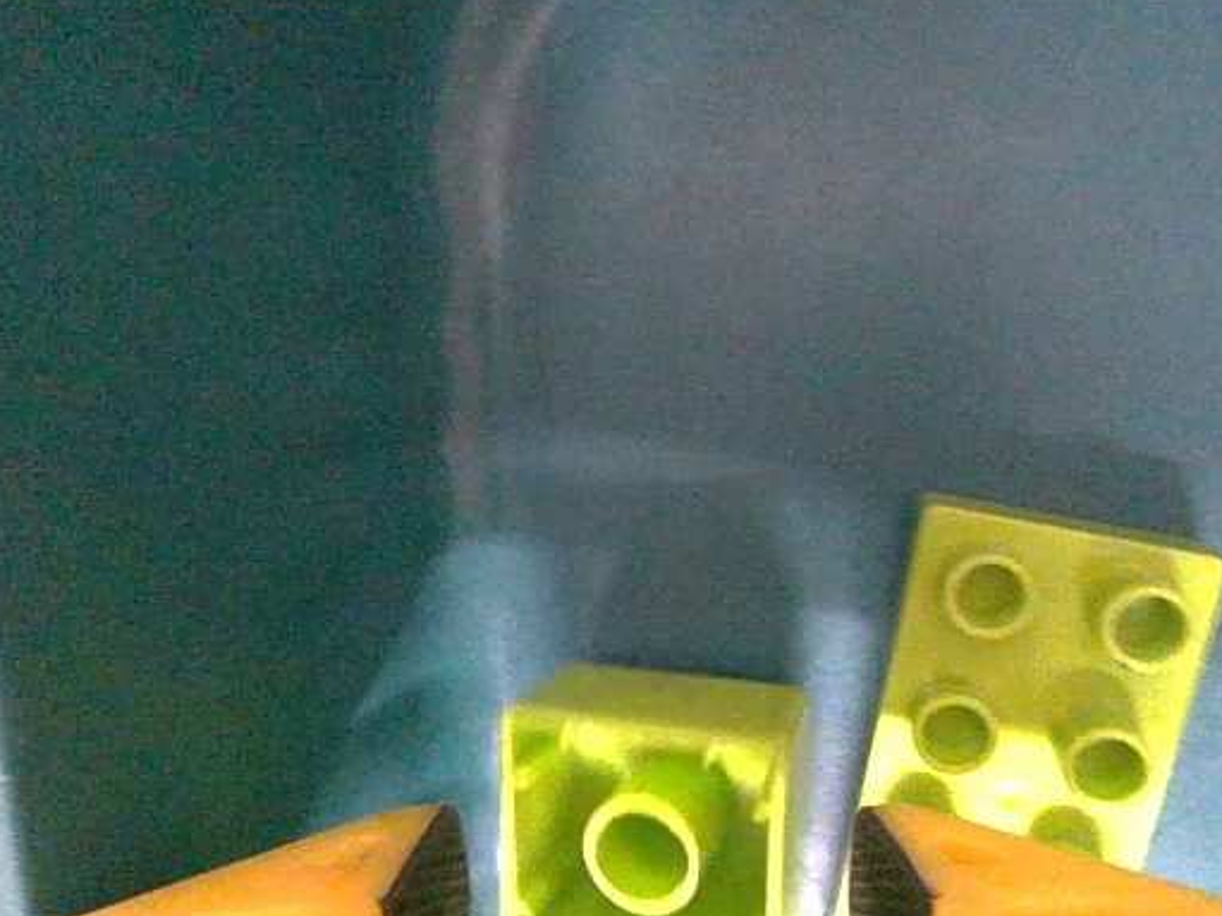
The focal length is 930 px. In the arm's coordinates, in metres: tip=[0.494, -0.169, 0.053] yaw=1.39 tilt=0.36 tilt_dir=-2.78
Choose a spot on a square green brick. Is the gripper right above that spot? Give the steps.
Square green brick: pixel (654, 838)
Where the gripper would land: (661, 837)
Error right in the picture ~ -0.002 m
Error up in the picture ~ -0.004 m
Picture right, in the arm's axes = (cos(yaw), sin(yaw)) = (cos(1.39), sin(1.39)) = (0.180, 0.984)
Picture up, in the arm's axes = (-sin(yaw), cos(yaw)) = (-0.984, 0.180)
Move = error right * picture right + error up * picture up = -0.002 * (0.180, 0.984) + (-0.004) * (-0.984, 0.180) = (0.004, -0.003) m
New position = tip + move = (0.494, -0.169) + (0.004, -0.003) = (0.498, -0.172) m
Distance to move = sqrt(0.004**2 + (-0.003)**2) = 0.005 m
Lined up (within 0.02 m)? 0.005 < 0.02, so yes
